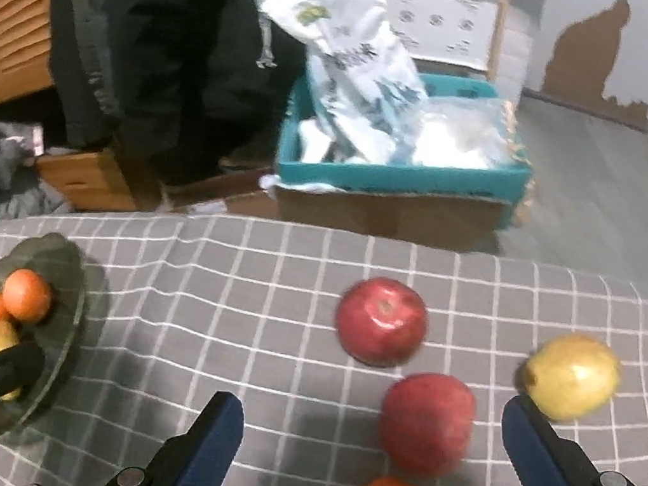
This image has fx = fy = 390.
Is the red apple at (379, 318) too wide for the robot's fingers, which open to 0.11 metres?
no
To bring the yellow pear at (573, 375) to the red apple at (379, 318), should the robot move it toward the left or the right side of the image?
left
